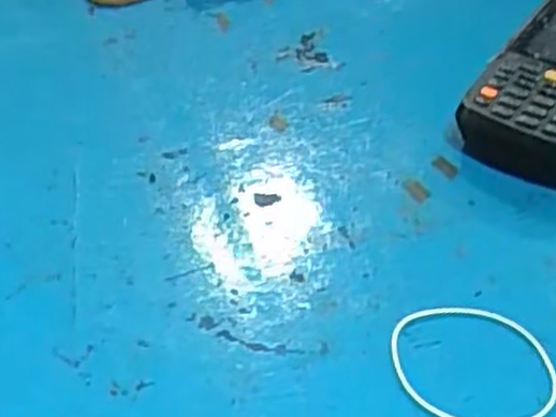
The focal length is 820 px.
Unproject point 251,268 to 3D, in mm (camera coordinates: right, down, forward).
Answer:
(-10, 24, 331)

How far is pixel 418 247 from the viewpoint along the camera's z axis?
33.7 centimetres

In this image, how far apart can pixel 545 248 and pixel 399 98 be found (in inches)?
4.67

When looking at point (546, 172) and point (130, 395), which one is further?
point (546, 172)

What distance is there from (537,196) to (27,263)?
21.7cm

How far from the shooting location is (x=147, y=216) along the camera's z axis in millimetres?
351

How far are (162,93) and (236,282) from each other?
137mm

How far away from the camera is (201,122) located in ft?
1.315

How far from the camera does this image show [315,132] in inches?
15.54

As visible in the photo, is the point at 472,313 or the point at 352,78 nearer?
the point at 472,313

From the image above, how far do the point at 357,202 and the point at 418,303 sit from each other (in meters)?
0.063

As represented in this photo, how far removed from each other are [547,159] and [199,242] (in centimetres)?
15.6

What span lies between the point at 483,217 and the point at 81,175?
17.9 centimetres

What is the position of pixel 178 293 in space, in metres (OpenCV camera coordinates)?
(-0.038, 0.033, 0.322)

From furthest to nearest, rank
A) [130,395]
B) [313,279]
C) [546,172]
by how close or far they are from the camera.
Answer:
[546,172], [313,279], [130,395]

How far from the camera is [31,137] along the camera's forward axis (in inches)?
15.60

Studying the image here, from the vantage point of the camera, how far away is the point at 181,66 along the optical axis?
44.2 centimetres

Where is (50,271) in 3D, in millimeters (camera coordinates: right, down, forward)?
(-89, 25, 329)

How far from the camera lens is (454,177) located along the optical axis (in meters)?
0.370

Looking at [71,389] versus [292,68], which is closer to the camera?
[71,389]

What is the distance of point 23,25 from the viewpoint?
1.496ft

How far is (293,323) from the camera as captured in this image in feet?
1.016

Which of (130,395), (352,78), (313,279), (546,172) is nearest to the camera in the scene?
(130,395)
